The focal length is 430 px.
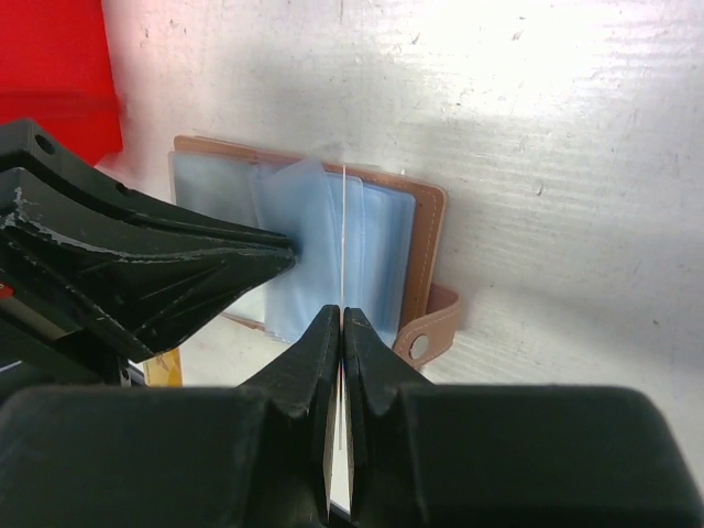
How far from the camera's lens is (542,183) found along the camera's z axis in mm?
150

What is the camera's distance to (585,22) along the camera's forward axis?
129mm

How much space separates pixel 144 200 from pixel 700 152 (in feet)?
0.638

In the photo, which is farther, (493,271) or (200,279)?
(200,279)

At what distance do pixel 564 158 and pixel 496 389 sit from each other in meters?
0.134

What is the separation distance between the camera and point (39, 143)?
0.152m

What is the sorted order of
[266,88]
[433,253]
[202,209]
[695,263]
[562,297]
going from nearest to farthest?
[695,263] → [562,297] → [433,253] → [266,88] → [202,209]

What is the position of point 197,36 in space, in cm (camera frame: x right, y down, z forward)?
(-7.8, -11.6, 22.0)

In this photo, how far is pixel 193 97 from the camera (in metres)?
0.236

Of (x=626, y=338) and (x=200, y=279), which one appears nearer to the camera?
(x=626, y=338)

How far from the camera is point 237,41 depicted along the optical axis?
0.678 feet

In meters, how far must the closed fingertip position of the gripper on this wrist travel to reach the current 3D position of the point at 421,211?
0.058

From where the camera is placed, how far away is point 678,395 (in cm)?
14.6

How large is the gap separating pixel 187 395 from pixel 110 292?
159 millimetres

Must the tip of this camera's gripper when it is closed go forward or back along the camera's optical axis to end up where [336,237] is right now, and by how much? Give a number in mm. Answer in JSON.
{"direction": "forward", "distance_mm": 52}

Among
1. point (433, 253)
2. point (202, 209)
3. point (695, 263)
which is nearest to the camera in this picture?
point (695, 263)

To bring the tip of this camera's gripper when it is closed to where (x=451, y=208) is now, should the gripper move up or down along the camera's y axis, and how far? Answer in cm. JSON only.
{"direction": "up", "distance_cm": 4.0}

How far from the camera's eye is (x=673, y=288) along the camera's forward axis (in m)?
0.138

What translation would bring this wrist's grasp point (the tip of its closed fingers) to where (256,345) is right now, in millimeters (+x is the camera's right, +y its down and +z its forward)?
(-56, 34, 124)

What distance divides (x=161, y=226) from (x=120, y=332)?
0.046 metres

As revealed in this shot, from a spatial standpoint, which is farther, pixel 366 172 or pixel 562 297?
pixel 366 172

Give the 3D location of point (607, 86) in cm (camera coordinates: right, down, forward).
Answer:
(7.9, -5.4, 13.1)

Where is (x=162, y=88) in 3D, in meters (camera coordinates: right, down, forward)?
(-0.108, -0.100, 0.247)

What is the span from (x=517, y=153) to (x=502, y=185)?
0.041 ft

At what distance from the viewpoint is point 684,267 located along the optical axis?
13.4 cm

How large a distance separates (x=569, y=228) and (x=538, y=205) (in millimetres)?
13

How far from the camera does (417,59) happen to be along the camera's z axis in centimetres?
16.1
